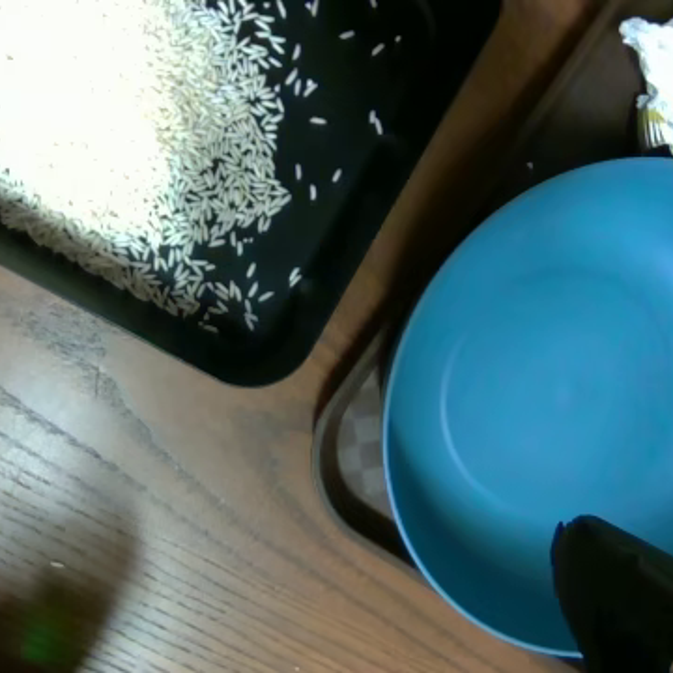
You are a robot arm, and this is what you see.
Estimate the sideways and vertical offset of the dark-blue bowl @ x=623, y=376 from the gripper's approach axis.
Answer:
right 0.170 m and down 0.069 m
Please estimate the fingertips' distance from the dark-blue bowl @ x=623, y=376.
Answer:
around 0.255 m
